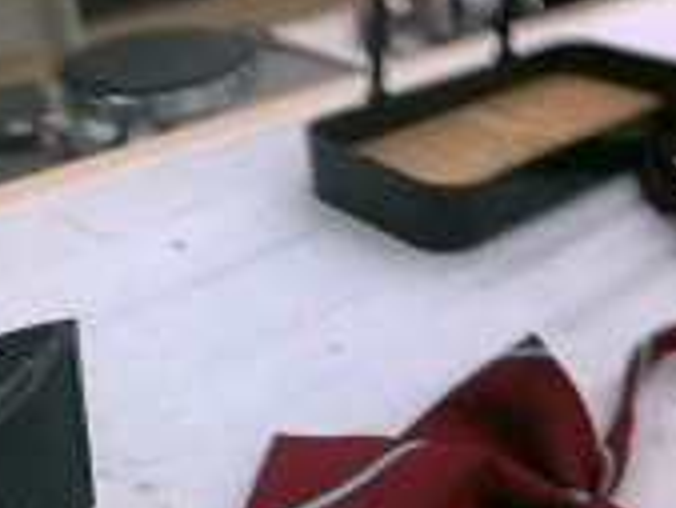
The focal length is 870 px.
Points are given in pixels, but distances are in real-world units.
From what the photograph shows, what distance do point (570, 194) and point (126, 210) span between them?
198 mm

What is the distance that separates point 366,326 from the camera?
30.8cm

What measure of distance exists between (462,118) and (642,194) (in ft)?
0.342

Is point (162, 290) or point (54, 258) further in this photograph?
point (54, 258)

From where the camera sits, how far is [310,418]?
0.265 meters

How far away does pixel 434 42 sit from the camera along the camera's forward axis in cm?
263.4

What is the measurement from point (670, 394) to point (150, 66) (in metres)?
1.187

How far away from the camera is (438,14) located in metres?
2.544

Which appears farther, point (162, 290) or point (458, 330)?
point (162, 290)

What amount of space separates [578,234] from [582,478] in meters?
0.167

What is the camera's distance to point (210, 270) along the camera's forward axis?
0.349 metres

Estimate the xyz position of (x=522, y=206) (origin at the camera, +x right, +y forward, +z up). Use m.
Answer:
(0.075, 0.360, 0.019)

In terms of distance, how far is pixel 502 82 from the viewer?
1.560 feet

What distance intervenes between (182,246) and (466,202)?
0.120 metres

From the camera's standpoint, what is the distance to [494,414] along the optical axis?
240mm

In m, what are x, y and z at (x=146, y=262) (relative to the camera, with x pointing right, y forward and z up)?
(-0.078, 0.355, -0.004)

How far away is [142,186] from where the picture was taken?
420mm

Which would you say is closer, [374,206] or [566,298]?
[566,298]

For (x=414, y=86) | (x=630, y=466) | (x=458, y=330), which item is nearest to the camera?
(x=630, y=466)

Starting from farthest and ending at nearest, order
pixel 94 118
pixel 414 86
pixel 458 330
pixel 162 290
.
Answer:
pixel 94 118, pixel 414 86, pixel 162 290, pixel 458 330

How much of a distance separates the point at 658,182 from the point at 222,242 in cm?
18.7

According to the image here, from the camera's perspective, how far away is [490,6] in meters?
2.499

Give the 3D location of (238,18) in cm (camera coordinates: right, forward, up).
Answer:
(-33.5, 298.5, 78.5)
